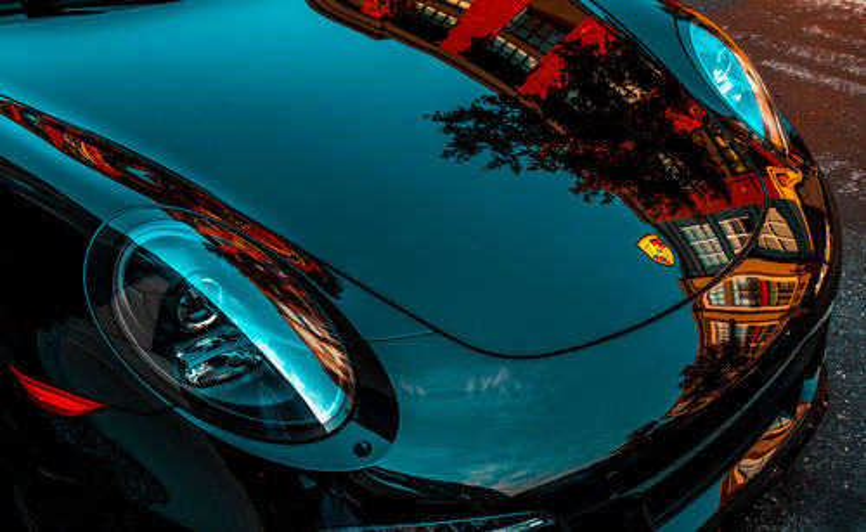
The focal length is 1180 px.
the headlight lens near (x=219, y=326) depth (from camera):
1.197 metres
